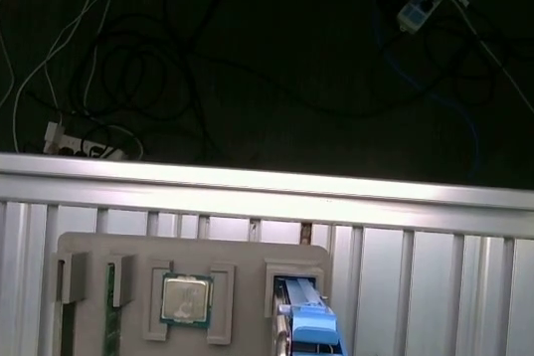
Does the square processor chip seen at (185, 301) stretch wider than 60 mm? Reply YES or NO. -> NO.
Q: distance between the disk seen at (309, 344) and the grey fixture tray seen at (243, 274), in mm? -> 148 mm.
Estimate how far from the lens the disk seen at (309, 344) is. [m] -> 0.152 m.
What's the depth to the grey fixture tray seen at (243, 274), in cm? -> 29.5 cm.
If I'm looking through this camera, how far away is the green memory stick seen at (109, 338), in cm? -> 27.6 cm.
